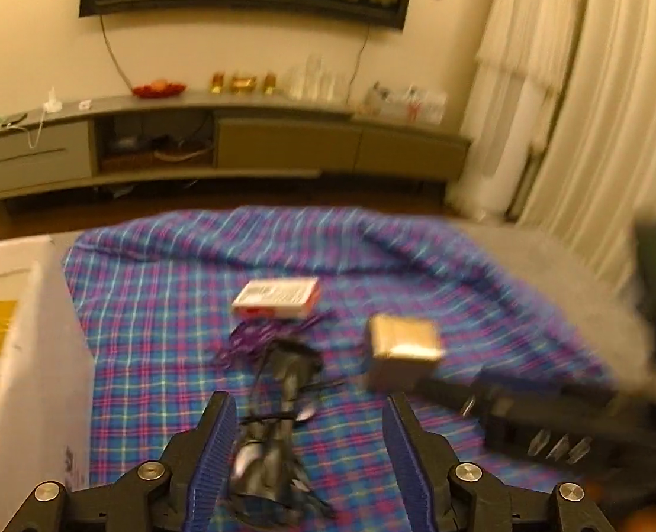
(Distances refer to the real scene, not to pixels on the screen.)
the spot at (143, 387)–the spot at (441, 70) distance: 79.5 in
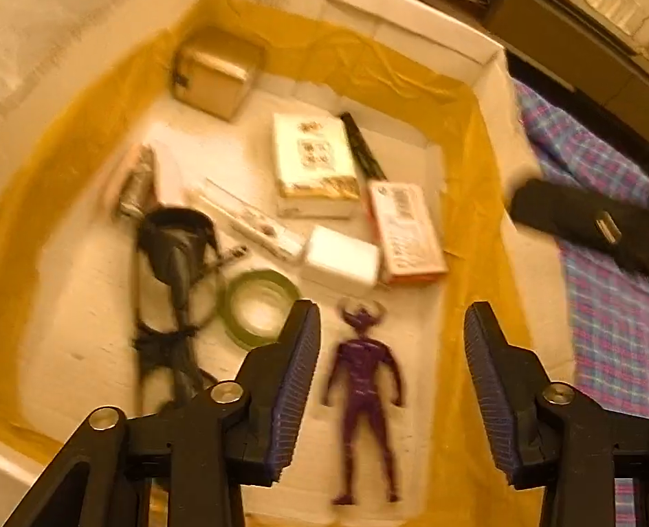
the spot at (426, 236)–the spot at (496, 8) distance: 51.2 in
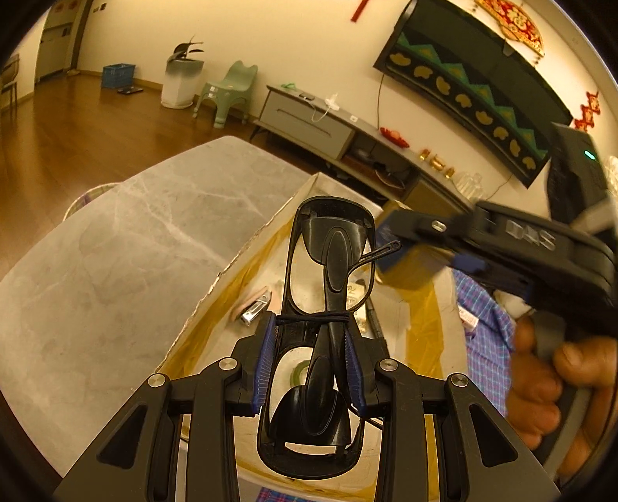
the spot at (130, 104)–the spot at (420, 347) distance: 100.7 in
